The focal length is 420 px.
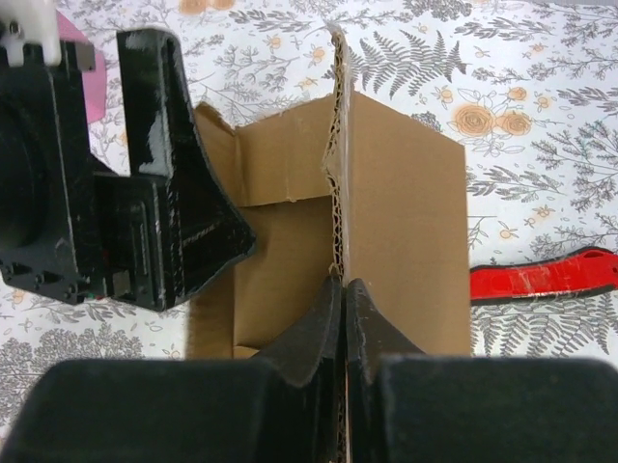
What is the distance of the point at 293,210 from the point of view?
0.23m

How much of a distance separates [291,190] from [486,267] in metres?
0.20

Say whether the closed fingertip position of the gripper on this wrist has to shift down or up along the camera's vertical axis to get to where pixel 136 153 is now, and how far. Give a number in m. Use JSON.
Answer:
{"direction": "up", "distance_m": 0.049}

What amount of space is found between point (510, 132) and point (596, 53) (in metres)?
0.14

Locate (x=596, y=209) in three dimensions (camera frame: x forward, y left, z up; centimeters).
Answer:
(35.3, -25.9, 2.0)

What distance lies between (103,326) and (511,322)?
355 millimetres

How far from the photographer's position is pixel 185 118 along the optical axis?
16.2 cm

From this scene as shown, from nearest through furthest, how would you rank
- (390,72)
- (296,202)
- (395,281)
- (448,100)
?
1. (395,281)
2. (296,202)
3. (448,100)
4. (390,72)

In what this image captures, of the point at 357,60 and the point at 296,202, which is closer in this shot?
the point at 296,202

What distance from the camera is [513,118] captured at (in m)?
0.41

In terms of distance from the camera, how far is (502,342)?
0.32 metres

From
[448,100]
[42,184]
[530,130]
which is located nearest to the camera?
[42,184]

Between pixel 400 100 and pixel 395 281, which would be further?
pixel 400 100

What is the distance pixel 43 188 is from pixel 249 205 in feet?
0.34

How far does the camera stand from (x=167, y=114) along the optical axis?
0.494 feet

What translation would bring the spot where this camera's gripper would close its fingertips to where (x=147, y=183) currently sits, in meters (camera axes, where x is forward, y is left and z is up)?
(0.004, 0.069, 0.037)

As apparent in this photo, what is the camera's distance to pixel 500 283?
0.32 m

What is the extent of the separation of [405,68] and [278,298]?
0.34 meters

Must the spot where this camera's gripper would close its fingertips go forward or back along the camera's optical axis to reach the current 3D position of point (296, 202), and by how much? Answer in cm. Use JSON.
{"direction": "forward", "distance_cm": 7.8}

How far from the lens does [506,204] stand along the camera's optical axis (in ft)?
1.21

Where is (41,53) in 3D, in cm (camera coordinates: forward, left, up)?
(14.1, 8.5, 5.7)

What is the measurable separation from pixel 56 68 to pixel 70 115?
0.57 inches

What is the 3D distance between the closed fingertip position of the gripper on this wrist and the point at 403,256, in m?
0.05

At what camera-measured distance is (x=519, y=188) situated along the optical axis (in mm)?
374

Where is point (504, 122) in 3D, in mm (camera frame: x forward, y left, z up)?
(405, -197, 110)

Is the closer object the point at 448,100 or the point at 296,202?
the point at 296,202

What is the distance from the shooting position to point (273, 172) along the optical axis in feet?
0.73
